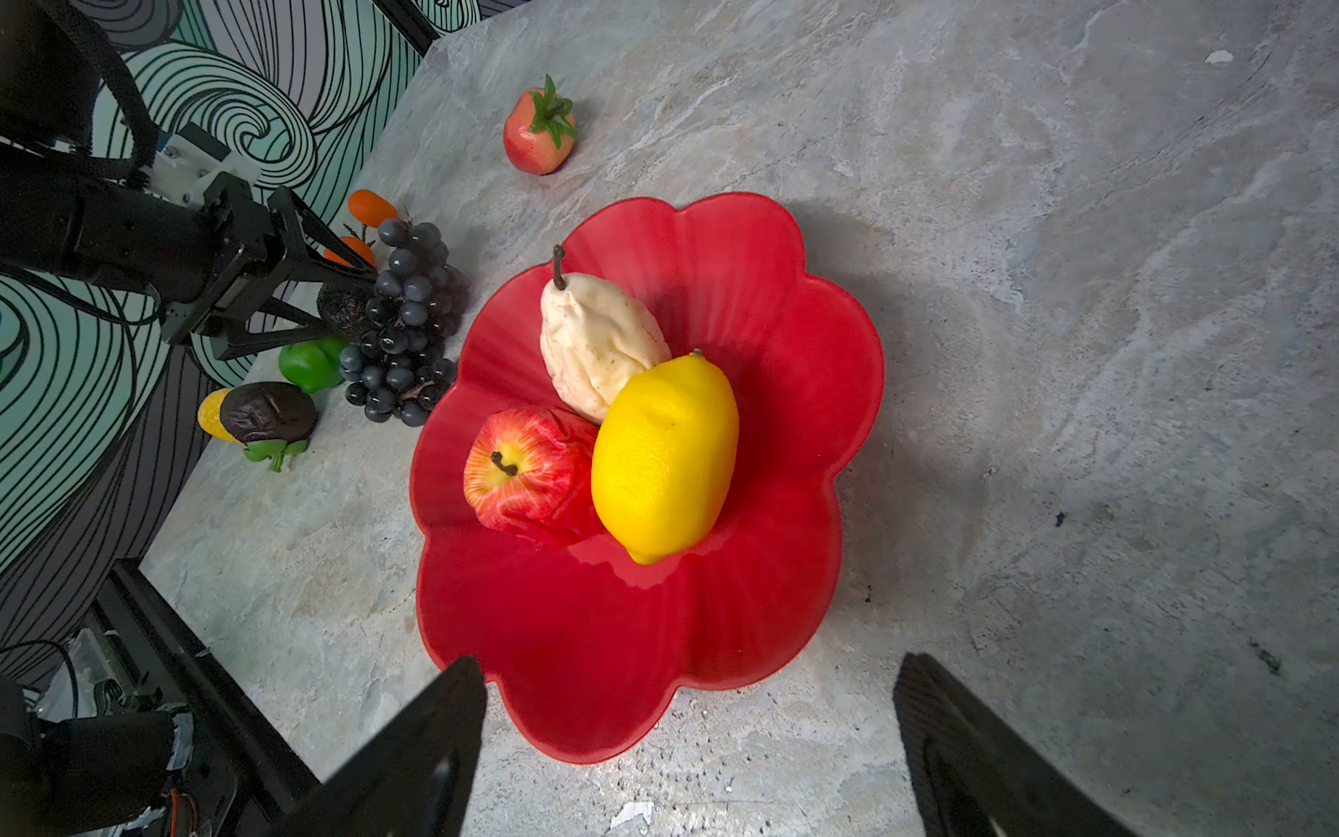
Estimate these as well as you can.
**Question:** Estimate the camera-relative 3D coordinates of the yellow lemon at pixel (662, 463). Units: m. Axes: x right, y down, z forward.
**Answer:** -0.008, 0.019, 0.196

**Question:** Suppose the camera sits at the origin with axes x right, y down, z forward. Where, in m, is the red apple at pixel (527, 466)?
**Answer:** -0.072, 0.023, 0.220

